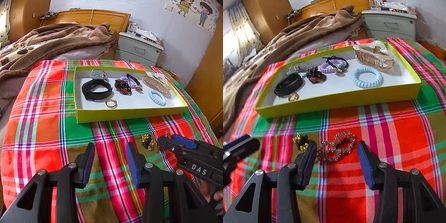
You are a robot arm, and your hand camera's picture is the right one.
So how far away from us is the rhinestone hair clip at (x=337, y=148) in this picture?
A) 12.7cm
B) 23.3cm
A)
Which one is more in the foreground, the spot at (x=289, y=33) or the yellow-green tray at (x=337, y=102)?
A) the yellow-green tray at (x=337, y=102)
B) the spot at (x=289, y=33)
A)
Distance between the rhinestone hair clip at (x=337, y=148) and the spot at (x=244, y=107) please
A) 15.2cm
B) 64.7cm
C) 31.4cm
C)
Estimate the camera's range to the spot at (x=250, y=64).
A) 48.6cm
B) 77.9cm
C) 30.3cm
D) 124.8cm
B)
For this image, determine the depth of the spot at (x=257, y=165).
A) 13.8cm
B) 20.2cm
A)
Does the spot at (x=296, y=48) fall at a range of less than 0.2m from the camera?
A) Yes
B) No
B)
